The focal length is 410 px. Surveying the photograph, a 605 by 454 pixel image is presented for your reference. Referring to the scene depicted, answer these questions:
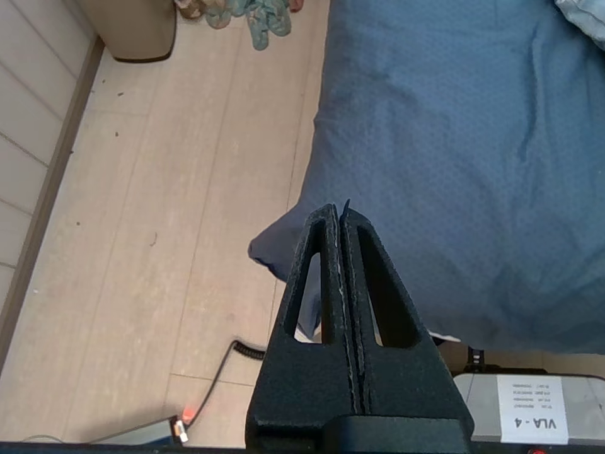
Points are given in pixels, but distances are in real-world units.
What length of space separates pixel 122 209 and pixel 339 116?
89.1cm

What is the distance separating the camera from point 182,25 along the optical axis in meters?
1.242

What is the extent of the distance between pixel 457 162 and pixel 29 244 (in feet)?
3.702

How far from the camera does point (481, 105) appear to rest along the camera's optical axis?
39.1 centimetres

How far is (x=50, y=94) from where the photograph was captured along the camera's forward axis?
108.1 cm

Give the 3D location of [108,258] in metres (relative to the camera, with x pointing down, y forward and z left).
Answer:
(0.084, 1.099, 0.525)

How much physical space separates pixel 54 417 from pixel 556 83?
1222 mm

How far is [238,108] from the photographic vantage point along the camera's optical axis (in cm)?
117.2

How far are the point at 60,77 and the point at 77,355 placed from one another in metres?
0.744

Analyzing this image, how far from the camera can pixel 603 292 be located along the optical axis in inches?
15.09

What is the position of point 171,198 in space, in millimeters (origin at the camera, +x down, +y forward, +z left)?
(-77, 1123, 360)

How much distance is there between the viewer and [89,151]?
1.167 m

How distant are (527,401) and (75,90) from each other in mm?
1324

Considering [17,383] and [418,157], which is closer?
[418,157]

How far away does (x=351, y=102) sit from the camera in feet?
1.352

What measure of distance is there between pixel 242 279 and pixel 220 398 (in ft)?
0.968

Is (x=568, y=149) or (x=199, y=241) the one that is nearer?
(x=568, y=149)

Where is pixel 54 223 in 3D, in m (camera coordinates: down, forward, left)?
(-0.010, 1.127, 0.688)

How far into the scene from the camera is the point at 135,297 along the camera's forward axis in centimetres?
106.9

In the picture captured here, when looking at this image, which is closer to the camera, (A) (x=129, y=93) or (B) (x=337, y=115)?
(B) (x=337, y=115)

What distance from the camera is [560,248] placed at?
1.232ft
